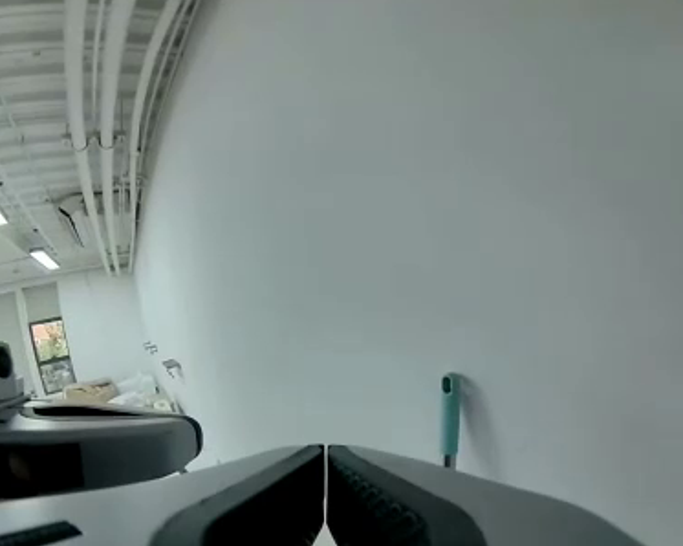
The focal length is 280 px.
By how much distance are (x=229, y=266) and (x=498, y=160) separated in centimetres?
74.8

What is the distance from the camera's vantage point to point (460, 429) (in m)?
0.321

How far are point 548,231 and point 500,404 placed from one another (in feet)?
0.664

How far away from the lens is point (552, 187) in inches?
9.55

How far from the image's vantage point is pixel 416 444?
371 mm

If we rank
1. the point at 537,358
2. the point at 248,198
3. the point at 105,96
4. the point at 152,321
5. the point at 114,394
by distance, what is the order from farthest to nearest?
the point at 114,394, the point at 152,321, the point at 105,96, the point at 248,198, the point at 537,358

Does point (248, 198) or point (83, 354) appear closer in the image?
point (248, 198)

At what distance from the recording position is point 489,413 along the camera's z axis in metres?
0.294

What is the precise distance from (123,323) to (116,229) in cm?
206.2

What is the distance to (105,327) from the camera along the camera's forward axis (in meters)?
3.706

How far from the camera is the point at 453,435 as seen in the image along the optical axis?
301 millimetres

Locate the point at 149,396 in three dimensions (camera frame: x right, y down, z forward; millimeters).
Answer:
(-2638, 1655, 3094)

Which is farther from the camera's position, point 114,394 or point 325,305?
point 114,394

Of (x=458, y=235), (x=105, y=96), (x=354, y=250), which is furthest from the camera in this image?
(x=105, y=96)

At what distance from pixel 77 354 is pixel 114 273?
1.505 meters

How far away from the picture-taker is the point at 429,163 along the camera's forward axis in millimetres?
338

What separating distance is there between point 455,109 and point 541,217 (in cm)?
16.5

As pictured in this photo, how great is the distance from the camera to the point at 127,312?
155.19 inches

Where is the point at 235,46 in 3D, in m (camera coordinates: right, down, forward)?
(-0.318, -0.709, 0.708)

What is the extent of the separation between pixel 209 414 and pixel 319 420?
1.092 metres

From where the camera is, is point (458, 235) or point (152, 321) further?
point (152, 321)

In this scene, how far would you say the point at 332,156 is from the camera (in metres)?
0.456

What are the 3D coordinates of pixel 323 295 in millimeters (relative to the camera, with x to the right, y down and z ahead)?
(-33, 42, 502)
